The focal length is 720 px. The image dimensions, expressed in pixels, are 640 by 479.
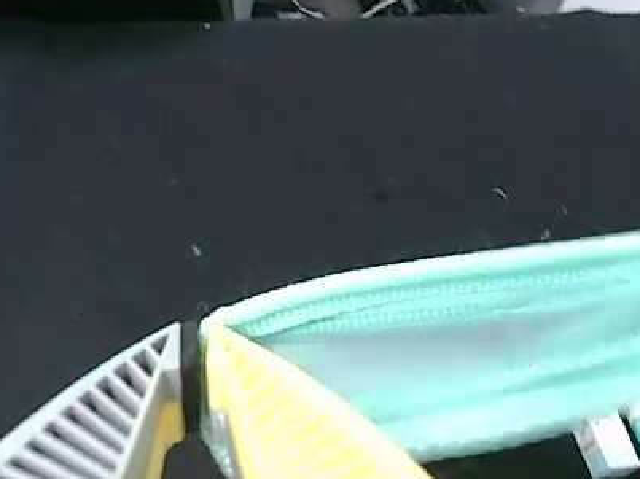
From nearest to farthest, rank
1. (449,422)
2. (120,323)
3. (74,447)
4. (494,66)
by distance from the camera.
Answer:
(74,447), (449,422), (120,323), (494,66)

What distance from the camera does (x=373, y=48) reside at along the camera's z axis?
0.525m

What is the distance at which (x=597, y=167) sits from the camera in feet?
1.580

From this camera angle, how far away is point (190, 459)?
12.98 inches

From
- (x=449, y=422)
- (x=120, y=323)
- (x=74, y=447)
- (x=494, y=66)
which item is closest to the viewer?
(x=74, y=447)

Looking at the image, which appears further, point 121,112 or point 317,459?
point 121,112

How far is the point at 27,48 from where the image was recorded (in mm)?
478

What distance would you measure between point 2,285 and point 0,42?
0.670ft

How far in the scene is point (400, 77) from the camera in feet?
1.675

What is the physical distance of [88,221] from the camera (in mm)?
398

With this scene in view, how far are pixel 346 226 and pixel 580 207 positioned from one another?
0.145 m

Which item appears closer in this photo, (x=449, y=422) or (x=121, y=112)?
(x=449, y=422)

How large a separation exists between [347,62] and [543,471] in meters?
0.292

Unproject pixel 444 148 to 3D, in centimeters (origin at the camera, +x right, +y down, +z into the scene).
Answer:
(7.9, -5.8, 47.3)

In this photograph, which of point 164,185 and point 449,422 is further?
point 164,185

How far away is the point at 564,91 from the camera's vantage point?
52.2 centimetres

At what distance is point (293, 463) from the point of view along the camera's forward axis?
96 millimetres

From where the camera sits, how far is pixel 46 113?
0.444 metres

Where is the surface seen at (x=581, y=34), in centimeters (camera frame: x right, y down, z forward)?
(19.2, -15.2, 56.3)

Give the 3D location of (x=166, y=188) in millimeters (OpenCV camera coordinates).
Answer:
(-91, -30, 421)

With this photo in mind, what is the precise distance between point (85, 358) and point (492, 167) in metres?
0.274

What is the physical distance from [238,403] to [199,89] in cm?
39.1

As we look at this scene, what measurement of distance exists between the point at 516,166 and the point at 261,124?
0.531ft
